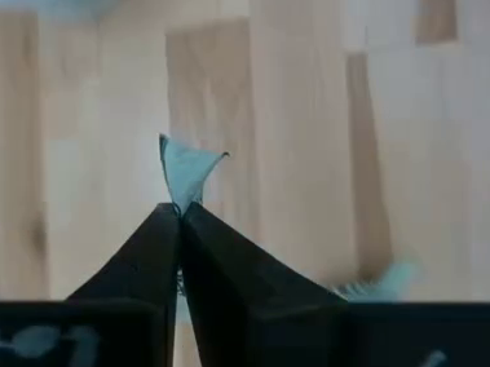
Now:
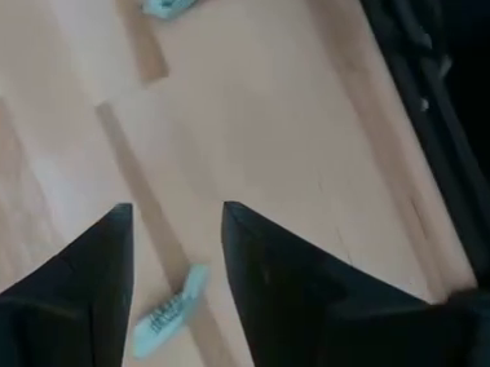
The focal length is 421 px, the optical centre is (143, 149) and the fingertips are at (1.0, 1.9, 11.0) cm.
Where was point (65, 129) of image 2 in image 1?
[303, 69]
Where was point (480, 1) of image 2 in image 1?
out of view
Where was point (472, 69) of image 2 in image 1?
out of view
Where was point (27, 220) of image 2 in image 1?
[228, 147]
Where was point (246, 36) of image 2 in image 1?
out of view
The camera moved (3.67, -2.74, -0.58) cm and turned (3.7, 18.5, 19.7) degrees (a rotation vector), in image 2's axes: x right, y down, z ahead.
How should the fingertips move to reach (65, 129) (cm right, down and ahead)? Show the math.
Same point in image 1: (303, 69)
Lens distortion: small
Without the rotation = (303, 69) rotated by (-3.7, -18.5, -19.7) degrees = (133, 77)
Shift in x = 133 - 65 = 68 px
Pixels from centre = 133 - 143 = -10 px
Depth = (focal length * move right - pixels from centre * move ahead) / shift = (421 * 3.67 - (-10) * (-0.58)) / 68 = (1545.07 - 5.8) / 68 = 1539.27 / 68 = 22.6 cm
Right of the camera = (x - centre x) * depth / focal length = (65 - 143) * 22.6 / 421 = -4.2 cm
Down from the camera = (y - centre y) * depth / focal length = (129 - 149) * 22.6 / 421 = -1.1 cm
Offset = (right, down, depth) - fingertips = (-4.2, -1.1, 22.6) - (1.0, 1.9, 11.0) = (-5.2, -3.0, 11.6) cm
Between the fingers? no
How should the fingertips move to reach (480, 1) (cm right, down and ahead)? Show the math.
Same point in image 1: out of view, so can't triangulate
Estimated depth: about 18.5 cm
Right of the camera: about 15.0 cm
Down from the camera: about -6.6 cm
Offset = (right, down, depth) - fingertips = (15.0, -6.6, 18.5) - (1.0, 1.9, 11.0) = (14.0, -8.5, 7.5) cm
Between the fingers? no
